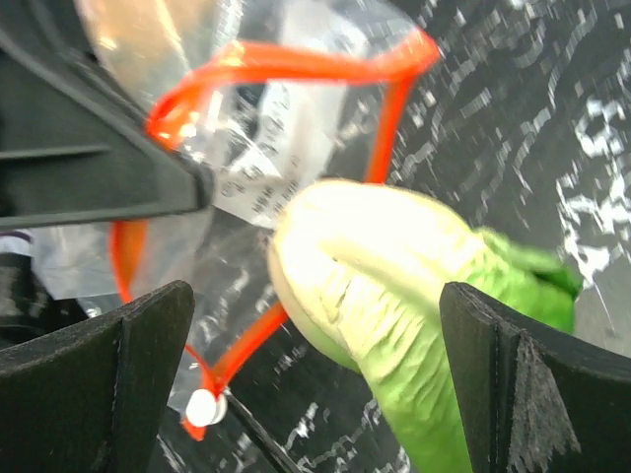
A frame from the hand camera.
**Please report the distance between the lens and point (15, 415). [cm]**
6.8 centimeters

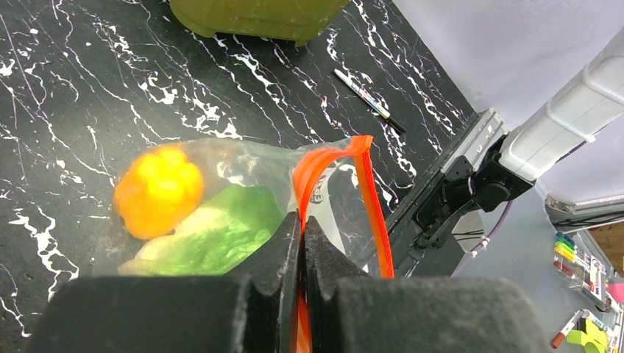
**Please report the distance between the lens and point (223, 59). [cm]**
43.7 centimeters

